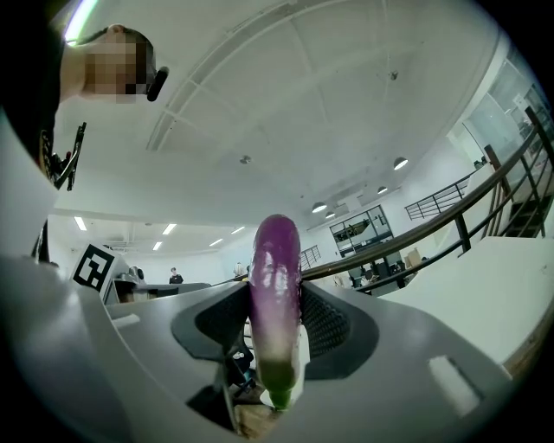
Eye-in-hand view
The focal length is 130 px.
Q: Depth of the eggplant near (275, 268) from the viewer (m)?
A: 0.082 m
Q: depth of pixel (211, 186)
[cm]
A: 257.8 cm
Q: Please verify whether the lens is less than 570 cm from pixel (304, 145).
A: Yes
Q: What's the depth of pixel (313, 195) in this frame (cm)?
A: 512.6 cm
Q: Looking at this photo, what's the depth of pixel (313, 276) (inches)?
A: 33.5 in
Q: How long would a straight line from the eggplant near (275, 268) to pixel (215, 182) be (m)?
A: 2.979 m
